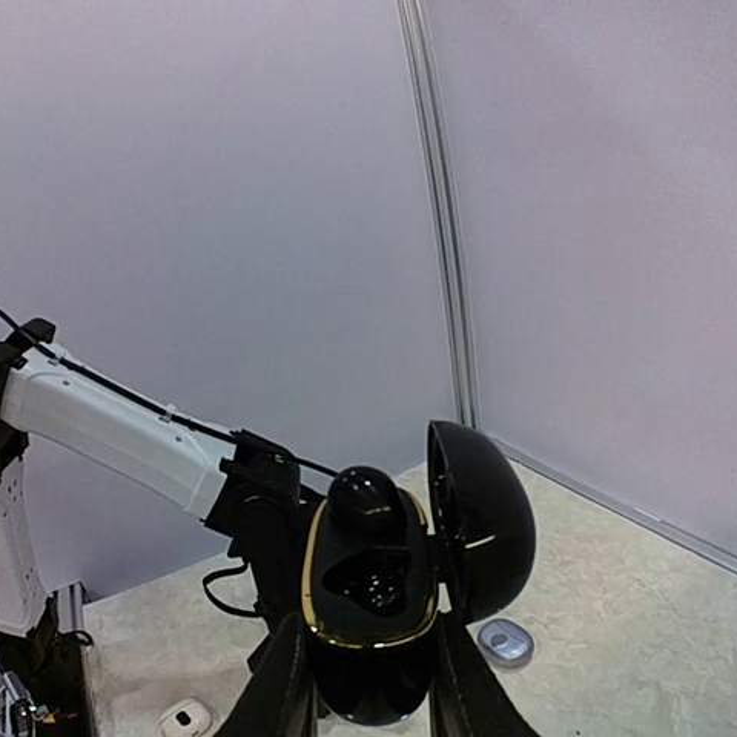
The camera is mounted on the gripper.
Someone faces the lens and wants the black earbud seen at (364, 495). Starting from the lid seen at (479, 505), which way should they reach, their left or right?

right

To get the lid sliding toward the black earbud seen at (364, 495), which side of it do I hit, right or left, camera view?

right

